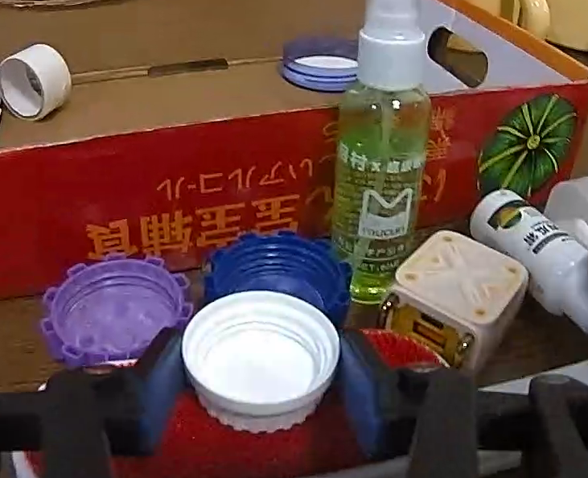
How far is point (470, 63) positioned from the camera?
0.349m

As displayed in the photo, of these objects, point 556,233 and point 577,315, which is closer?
point 577,315

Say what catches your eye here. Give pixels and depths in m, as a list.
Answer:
- round white plastic screw cap (262, 360): 0.143 m
- purple ridged plastic lid (115, 308): 0.202 m
- dark blue ridged plastic lid (276, 274): 0.220 m

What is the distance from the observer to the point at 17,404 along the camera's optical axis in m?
0.094

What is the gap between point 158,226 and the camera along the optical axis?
0.754 ft

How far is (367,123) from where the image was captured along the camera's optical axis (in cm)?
19.5

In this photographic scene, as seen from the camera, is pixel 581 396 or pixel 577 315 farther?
pixel 577 315

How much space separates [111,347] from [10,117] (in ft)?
0.796

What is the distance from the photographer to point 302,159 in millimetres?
229

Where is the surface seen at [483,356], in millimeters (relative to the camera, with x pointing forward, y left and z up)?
(199, -66, -41)

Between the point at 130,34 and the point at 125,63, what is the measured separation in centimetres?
2.2

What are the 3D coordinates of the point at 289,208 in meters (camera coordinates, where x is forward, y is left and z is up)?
(0.242, 0.002, 0.012)

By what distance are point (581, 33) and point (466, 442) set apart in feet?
1.727

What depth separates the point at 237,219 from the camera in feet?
0.782

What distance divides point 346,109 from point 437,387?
121mm

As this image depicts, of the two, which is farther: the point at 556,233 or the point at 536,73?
the point at 536,73

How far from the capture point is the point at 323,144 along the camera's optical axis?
22.6 cm

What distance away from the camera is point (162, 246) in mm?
236
